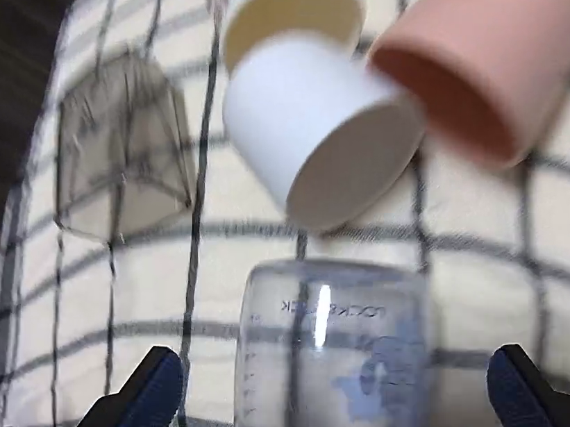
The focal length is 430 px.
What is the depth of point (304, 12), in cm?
17.1
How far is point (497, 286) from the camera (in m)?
0.173
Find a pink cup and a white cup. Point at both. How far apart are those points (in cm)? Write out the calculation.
Pink cup: at (488, 51), depth ≈ 12.4 cm
White cup: at (322, 128), depth ≈ 13.6 cm
Difference in the image plane ≈ 6.0 cm
Depth difference = 13.6 - 12.4 = 1.2 cm
Straight-line distance = sqrt(difference in the image plane^2 + depth difference^2) = sqrt(6.0^2 + 1.2^2) = 6.1 cm
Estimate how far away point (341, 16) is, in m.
0.183
